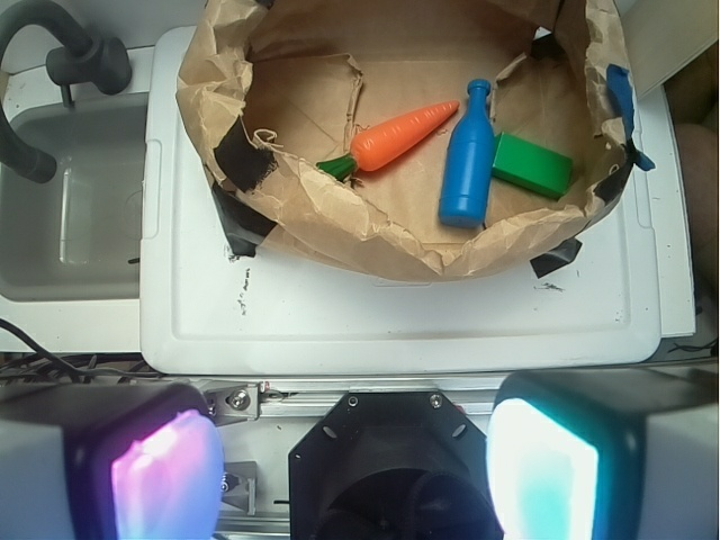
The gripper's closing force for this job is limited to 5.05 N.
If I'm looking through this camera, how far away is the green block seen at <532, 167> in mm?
270 mm
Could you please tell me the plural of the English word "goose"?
Geese
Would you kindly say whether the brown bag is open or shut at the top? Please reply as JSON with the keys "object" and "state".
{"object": "brown bag", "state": "open"}
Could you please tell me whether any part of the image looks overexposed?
Yes, the glowing lights on the gripper's fingers at the lower left and lower right look overexposed.
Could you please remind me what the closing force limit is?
5.05 N
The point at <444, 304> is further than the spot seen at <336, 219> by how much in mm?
119 mm
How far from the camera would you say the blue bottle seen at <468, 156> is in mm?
258 mm
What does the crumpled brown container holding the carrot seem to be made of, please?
It seems to be made of brown paper, with pieces of tape stuck to it.
